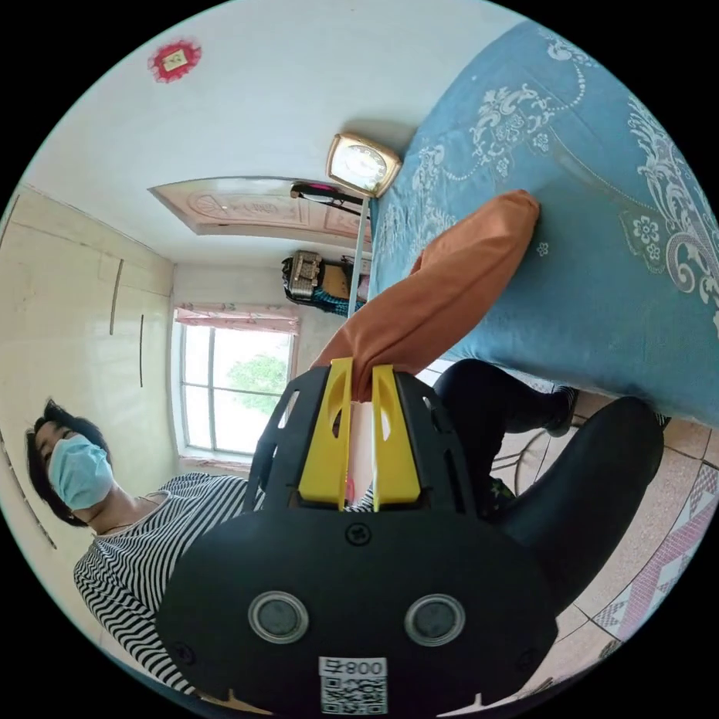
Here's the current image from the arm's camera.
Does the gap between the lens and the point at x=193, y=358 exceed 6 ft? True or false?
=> True.
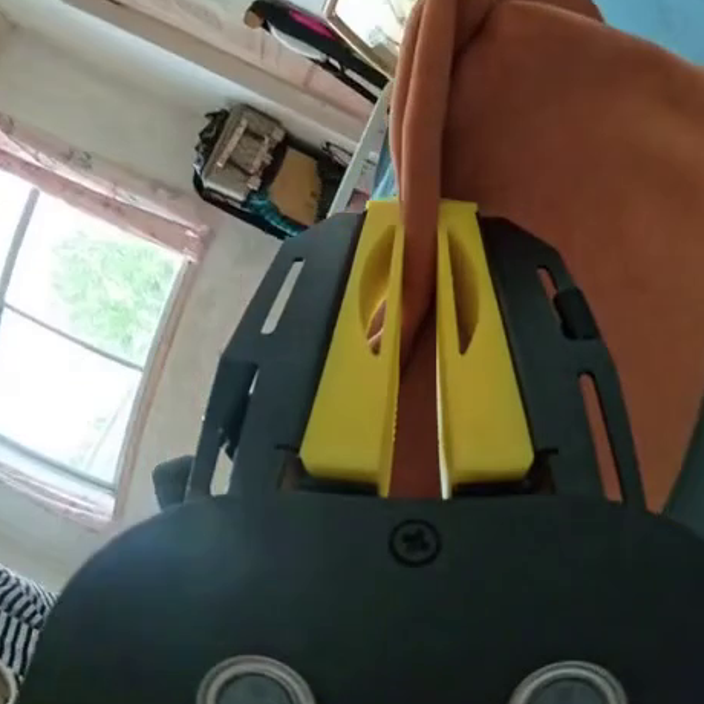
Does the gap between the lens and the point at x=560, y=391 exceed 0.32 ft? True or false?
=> False.
